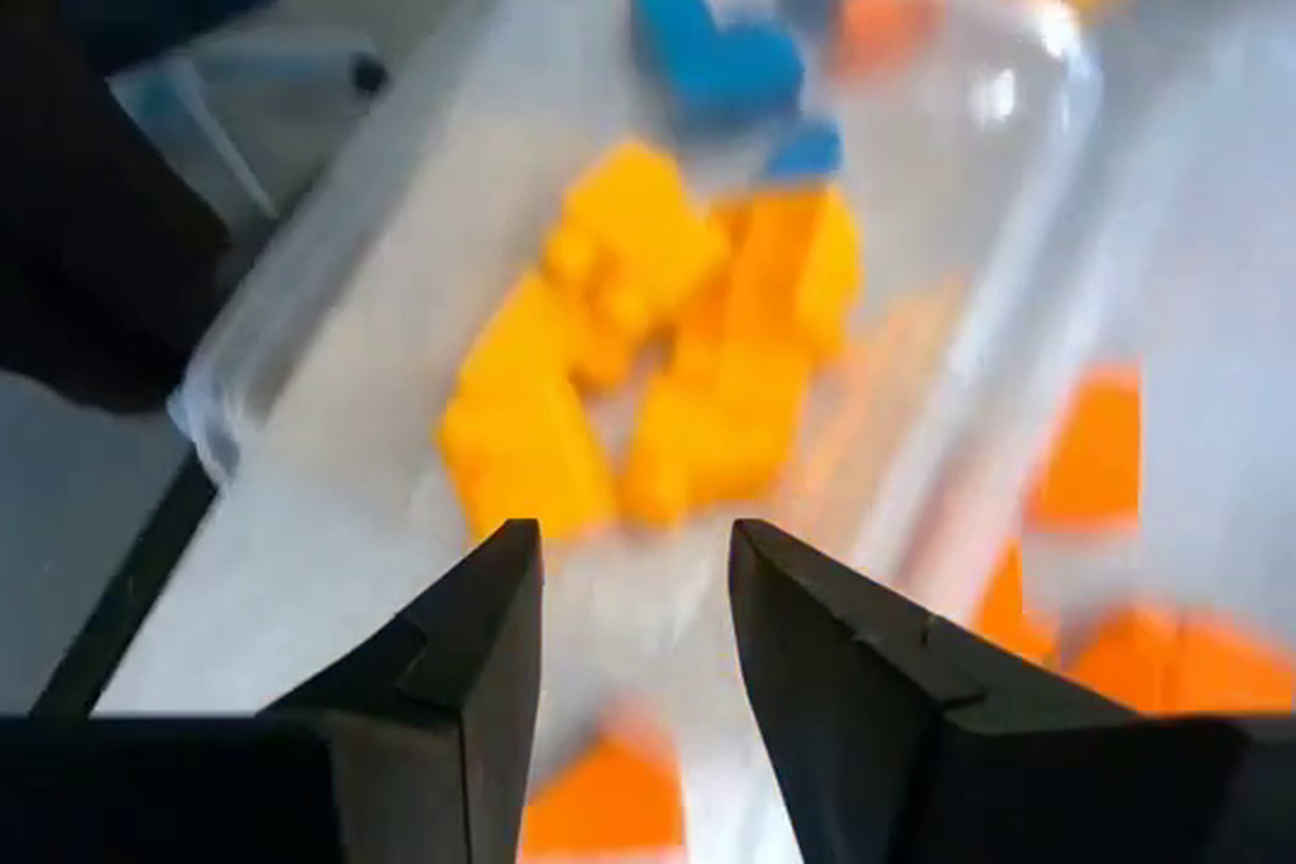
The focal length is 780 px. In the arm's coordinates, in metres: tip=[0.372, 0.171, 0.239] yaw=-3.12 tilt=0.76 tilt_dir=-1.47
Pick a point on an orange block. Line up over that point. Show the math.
Orange block: pixel (1086, 495)
Going straight down, the gripper lands at: (627, 692)
Gap right in the picture ~ 0.187 m
Gap up in the picture ~ 0.072 m
Picture right, in the arm's axes = (cos(yaw), sin(yaw)) = (cos(-3.12), sin(-3.12)) = (-1.000, -0.022)
Picture up, in the arm's axes = (-sin(yaw), cos(yaw)) = (0.022, -1.000)
Move = gap right * picture right + gap up * picture up = 0.187 * (-1.000, -0.022) + 0.072 * (0.022, -1.000) = (-0.185, -0.076) m
New position = tip + move = (0.372, 0.171) + (-0.185, -0.076) = (0.187, 0.095) m
Length of the move = sqrt((-0.185)**2 + (-0.076)**2) = 0.200 m
Lined up already (within 0.02 m)? 0.200 >= 0.02, so no
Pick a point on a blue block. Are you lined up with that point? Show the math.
Blue block: pixel (810, 147)
Going straight down, the gripper lands at: (627, 692)
Gap right in the picture ~ 0.095 m
Gap up in the picture ~ 0.248 m
Picture right, in the arm's axes = (cos(yaw), sin(yaw)) = (cos(-3.12), sin(-3.12)) = (-1.000, -0.022)
Picture up, in the arm's axes = (-sin(yaw), cos(yaw)) = (0.022, -1.000)
Move = gap right * picture right + gap up * picture up = 0.095 * (-1.000, -0.022) + 0.248 * (0.022, -1.000) = (-0.090, -0.250) m
New position = tip + move = (0.372, 0.171) + (-0.090, -0.250) = (0.282, -0.079) m
Length of the move = sqrt((-0.090)**2 + (-0.250)**2) = 0.266 m
Lined up (within 0.02 m)? 0.266 >= 0.02, so no
